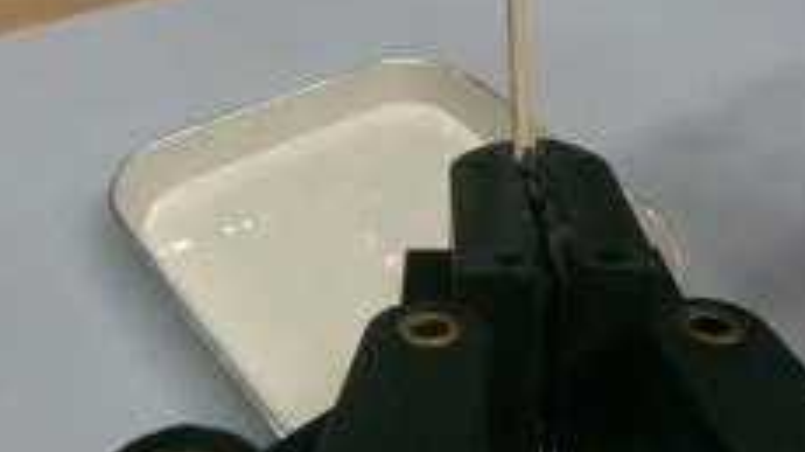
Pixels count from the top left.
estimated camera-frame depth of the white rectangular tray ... 10.3 inches
